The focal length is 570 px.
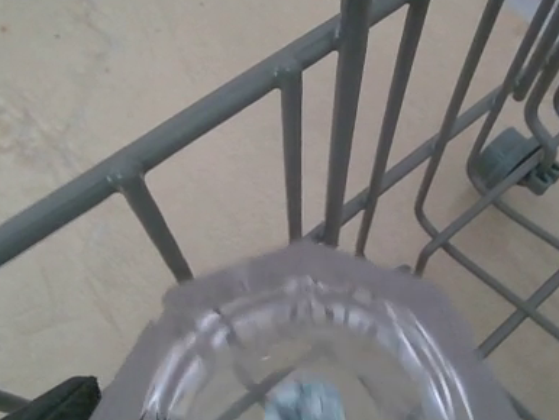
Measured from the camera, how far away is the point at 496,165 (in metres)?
0.232

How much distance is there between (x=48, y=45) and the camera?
1.028 ft

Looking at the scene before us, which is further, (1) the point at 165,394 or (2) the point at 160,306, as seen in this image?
(2) the point at 160,306

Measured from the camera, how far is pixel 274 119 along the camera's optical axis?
0.287 m

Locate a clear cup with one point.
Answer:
(306,410)

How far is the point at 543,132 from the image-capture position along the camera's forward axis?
217 mm

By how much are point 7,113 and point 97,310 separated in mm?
117

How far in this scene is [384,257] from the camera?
250 mm

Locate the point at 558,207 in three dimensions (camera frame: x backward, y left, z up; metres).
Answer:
(-0.258, -0.131, 0.001)

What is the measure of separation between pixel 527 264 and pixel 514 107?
0.088 metres

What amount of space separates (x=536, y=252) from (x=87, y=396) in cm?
21.2

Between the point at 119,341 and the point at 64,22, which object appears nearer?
the point at 119,341

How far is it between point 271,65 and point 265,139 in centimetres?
19.2

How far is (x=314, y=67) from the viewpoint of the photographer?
0.991ft

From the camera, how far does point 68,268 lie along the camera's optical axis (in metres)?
0.253

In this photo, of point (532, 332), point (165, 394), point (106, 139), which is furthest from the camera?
point (106, 139)

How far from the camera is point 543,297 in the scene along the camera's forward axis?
0.229 meters

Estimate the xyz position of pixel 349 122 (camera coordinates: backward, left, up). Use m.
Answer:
(-0.113, -0.014, 0.017)
